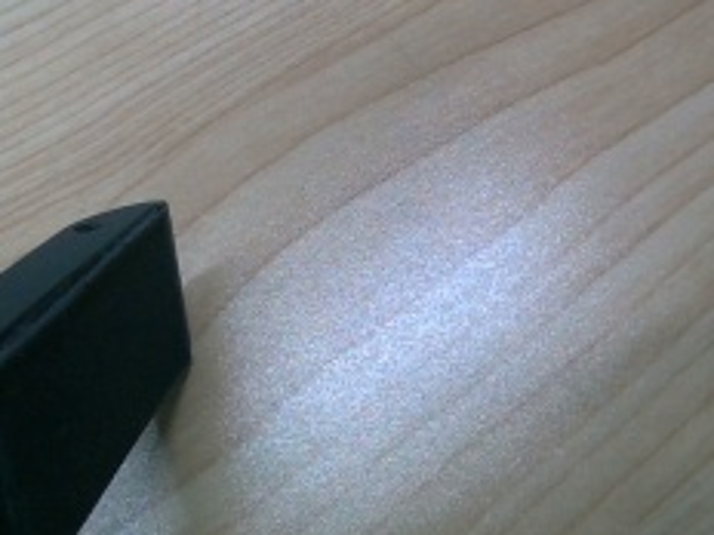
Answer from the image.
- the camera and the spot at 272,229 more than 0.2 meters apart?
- no
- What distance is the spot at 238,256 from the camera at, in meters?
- 0.105 meters
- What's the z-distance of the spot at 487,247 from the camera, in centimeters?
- 10.1 centimeters
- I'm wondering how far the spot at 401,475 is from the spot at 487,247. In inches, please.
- 1.4 inches
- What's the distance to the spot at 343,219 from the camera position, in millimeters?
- 106 millimeters
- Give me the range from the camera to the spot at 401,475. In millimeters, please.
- 91 millimeters
